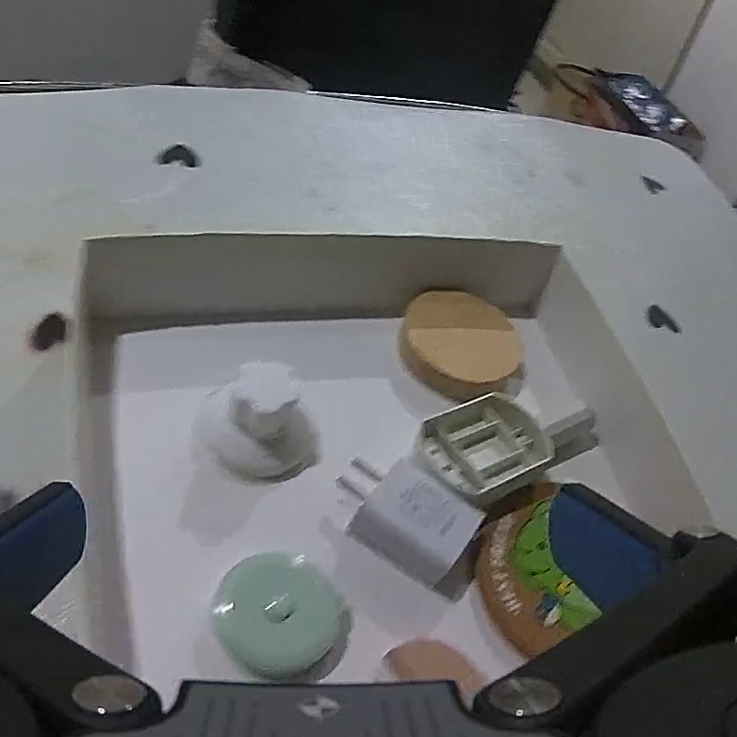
Which direction, right or left, would a robot push the mint-green round disc seen at 279,614 to get it to the wooden disc seen at 462,346? Answer: right
Which way does the mint-green round disc seen at 279,614 need to move relative to the camera to reach the wooden disc seen at 462,346, farther or closer? Answer: farther
Quick check: is the wooden disc seen at 462,346 more than 10cm wide? Answer: no
Assuming the wooden disc seen at 462,346 stays put, should the mint-green round disc seen at 279,614 be carried down or up in the picture to reach it? Answer: up
